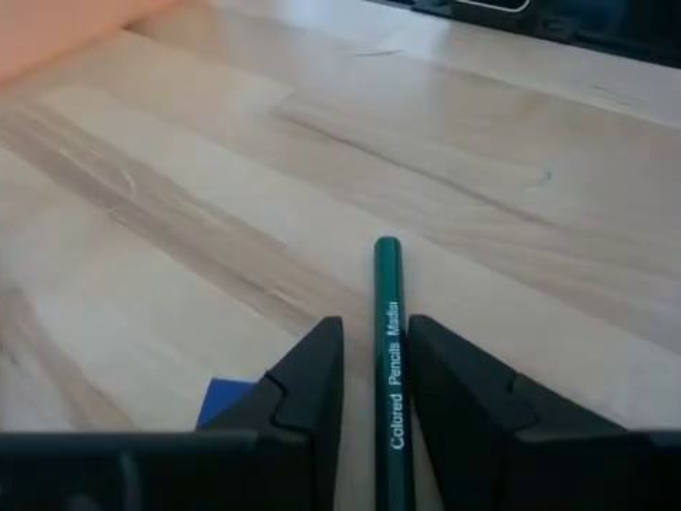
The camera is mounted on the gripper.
Operator: What distance is the point at [483, 415] from the camera at? I need it in inches. Leave out the unit.
Robot: 2.6
Operator: Tell me which of the point at [270, 418] and the point at [216, 247] is more distant from the lens.
Robot: point at [216, 247]
Operator: I want to know how far the point at [468, 382] is from the camera. I need it in inches. Leave out the unit.
Robot: 2.9
Operator: What's the depth to the point at [248, 399]? I need it in inches. Leave out the unit.
Robot: 2.6
Operator: Depth reading at the point at [605, 203]? I need it in inches. Leave out the unit.
Robot: 5.2
